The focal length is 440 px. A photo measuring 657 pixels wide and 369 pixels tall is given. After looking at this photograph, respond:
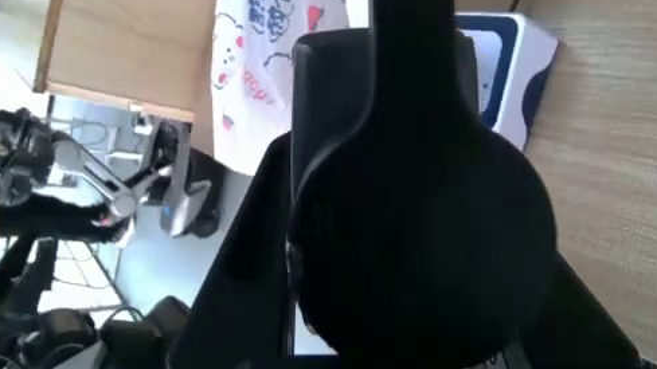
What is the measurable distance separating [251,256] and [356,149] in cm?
3.6

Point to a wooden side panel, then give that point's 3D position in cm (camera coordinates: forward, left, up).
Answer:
(122, 23), at (72.4, 34.5, 27.1)

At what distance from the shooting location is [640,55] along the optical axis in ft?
1.04

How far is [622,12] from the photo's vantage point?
1.074 ft

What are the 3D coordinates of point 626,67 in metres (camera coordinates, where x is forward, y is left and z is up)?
(0.322, -0.222, 0.087)

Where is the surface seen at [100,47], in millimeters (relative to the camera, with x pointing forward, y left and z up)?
(719, 380, 228)

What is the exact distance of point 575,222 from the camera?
0.34 metres

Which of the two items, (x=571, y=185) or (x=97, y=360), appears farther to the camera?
(x=97, y=360)

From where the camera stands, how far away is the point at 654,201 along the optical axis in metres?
0.30

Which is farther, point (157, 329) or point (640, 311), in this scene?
point (157, 329)

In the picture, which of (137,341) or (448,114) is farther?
(137,341)

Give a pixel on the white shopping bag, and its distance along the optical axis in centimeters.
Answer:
(284,3), 47.2 centimeters

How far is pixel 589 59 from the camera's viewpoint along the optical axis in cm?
34.2

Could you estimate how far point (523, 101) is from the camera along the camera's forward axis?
33.8 cm

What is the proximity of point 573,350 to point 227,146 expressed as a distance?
0.41m

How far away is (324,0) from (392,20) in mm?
482

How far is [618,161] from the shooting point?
1.050 feet

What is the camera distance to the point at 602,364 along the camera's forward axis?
7.2cm

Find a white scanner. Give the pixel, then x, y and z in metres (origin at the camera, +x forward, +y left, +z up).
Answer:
[516,43], at (0.316, -0.137, 0.103)

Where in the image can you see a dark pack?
(418, 184)
